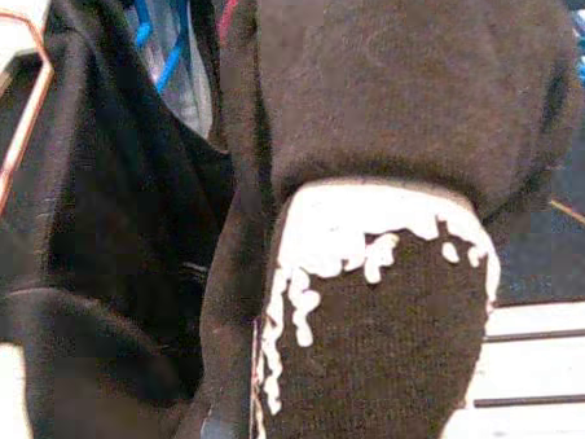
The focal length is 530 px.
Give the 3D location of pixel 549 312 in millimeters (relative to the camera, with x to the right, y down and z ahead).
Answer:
(452, 165, 942)

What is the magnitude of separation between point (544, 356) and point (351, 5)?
954 mm

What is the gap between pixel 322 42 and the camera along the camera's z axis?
0.070m

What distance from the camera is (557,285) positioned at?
106.6cm

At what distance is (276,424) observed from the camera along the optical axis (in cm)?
5.9

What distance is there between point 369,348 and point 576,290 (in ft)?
3.763

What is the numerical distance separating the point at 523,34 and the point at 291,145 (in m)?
0.034

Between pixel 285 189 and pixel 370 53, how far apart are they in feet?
0.064

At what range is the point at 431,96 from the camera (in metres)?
0.063

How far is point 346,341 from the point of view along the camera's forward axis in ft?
0.187

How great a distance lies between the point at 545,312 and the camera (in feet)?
3.090

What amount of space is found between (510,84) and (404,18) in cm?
1.5

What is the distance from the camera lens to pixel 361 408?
57mm

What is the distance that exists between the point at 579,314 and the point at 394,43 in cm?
101.7

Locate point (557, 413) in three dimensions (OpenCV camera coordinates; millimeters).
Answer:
(413, 304, 824)

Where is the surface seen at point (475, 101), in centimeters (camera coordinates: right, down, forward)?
(2.1, -1.4, 6.3)

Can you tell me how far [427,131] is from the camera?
62 mm

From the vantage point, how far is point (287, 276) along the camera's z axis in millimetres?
59
